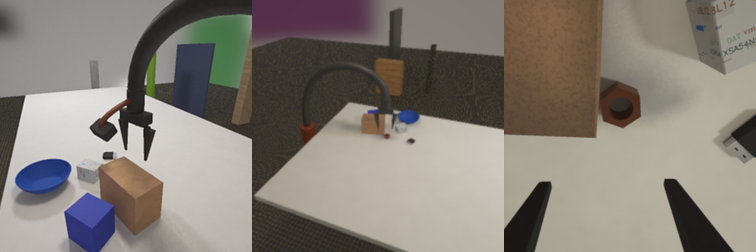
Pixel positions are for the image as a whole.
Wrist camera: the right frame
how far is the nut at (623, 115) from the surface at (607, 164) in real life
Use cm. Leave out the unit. 6
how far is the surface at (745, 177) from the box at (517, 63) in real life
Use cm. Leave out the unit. 26
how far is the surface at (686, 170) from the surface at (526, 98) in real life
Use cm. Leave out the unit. 20
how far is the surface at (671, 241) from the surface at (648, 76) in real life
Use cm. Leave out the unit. 24
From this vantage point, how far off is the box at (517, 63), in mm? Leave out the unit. 69
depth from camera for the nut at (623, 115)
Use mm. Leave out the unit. 181
